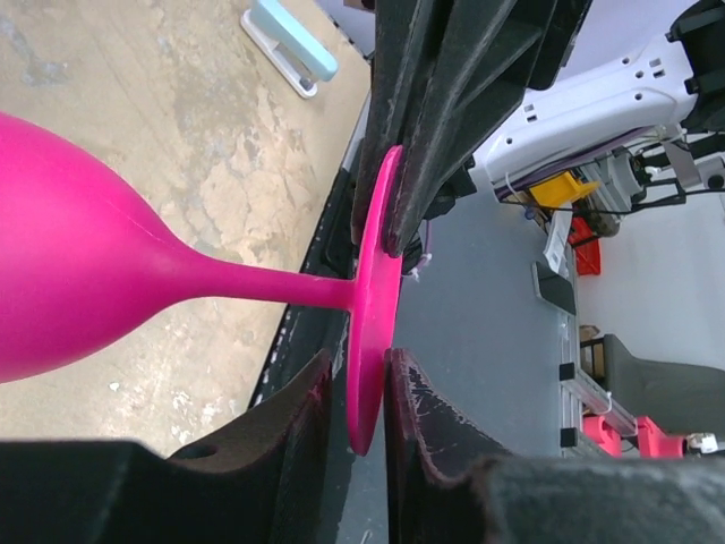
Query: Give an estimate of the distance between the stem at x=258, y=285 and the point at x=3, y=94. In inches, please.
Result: 12.9 inches
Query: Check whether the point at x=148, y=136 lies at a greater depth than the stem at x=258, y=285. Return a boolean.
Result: true
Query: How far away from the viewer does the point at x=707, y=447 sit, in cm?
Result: 82.4 centimeters
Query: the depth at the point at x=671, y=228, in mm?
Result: 2739 millimeters
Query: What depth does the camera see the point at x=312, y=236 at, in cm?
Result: 50.0 centimeters
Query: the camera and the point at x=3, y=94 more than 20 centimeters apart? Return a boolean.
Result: true
